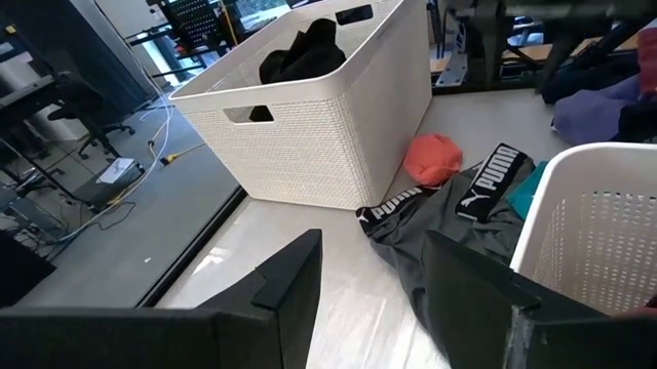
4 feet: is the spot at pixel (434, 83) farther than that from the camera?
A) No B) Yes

A

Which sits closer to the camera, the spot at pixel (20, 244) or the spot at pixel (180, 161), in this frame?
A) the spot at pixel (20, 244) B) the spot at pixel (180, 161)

A

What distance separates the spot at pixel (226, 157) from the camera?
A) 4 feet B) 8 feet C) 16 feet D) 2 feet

D

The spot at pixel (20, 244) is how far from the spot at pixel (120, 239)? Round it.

2 feet.

